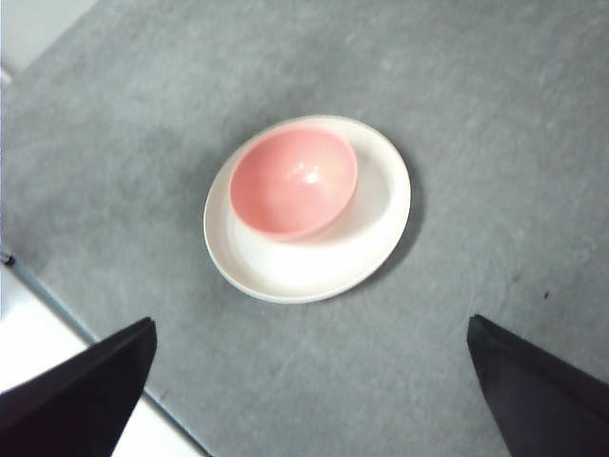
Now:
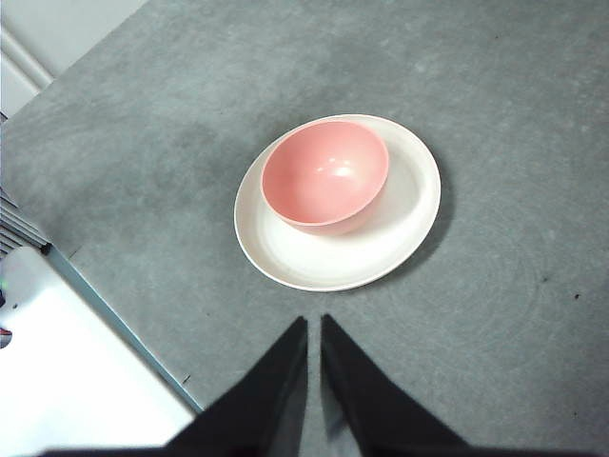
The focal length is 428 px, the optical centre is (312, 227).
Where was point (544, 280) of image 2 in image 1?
[515, 280]
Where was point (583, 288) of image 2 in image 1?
[553, 286]
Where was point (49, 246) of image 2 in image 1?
[13, 263]
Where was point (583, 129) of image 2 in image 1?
[549, 125]
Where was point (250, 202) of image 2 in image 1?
[220, 209]
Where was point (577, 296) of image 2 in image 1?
[546, 295]
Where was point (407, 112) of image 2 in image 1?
[376, 112]
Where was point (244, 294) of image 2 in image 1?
[218, 306]
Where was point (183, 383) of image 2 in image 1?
[160, 399]
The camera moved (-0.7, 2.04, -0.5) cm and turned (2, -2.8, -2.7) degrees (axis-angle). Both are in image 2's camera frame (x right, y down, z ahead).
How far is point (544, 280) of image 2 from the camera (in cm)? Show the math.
In image 1: (515, 280)
Lens distortion: small
Corrected for the turn = (515, 280) rotated by (-2, 2.8, 2.7) degrees = (539, 307)
Shift in y = 307 - 280 = 27 px
Pixels from centre = 307 - 227 = 80 px
Depth = (focal length * move down - pixels from centre * move ahead) / shift = (428 * 2.04 - 80 * (-0.5)) / 27 = (873.12 - (-40)) / 27 = 913.12 / 27 = 33.8 cm
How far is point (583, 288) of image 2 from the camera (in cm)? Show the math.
In image 1: (553, 286)
Lens distortion: small
Corrected for the turn = (553, 286) rotated by (-2, 2.8, 2.7) degrees = (579, 316)
Shift in y = 316 - 288 = 28 px
Pixels from centre = 316 - 227 = 89 px
Depth = (focal length * move down - pixels from centre * move ahead) / shift = (428 * 2.04 - 89 * (-0.5)) / 28 = (873.12 - (-44.5)) / 28 = 917.62 / 28 = 32.8 cm
